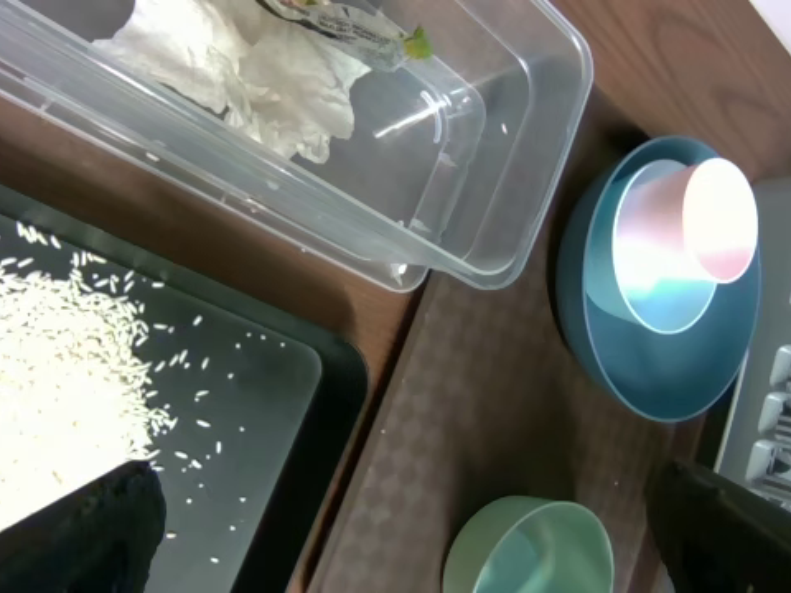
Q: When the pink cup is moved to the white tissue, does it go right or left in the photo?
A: left
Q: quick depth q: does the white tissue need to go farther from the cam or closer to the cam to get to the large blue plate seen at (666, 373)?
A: farther
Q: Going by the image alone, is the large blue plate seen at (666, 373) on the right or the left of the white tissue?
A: right
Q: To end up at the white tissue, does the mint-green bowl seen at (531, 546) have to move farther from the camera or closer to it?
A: closer
